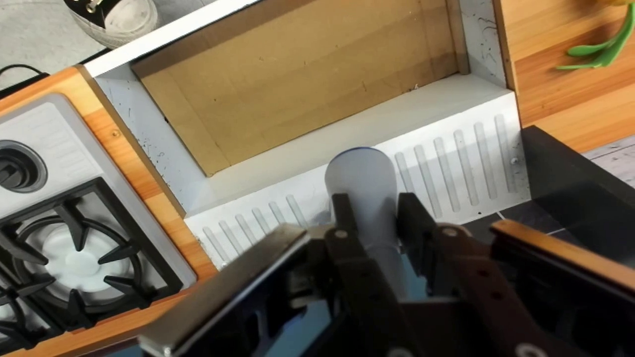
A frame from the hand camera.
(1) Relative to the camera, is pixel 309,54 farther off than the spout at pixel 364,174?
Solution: yes
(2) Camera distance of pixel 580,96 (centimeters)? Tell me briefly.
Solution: About 31.5 centimeters from the camera.
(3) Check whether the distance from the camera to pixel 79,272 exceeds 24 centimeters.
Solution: yes
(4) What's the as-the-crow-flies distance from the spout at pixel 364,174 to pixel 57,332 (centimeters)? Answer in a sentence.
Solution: I'd say 41.3 centimeters.
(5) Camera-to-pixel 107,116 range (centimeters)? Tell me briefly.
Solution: Somewhere near 31.6 centimeters.
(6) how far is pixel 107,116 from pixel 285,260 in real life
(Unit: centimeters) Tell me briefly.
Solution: Looks like 27.9 centimeters.
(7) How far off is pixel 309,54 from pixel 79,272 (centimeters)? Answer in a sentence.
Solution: My estimate is 32.1 centimeters.
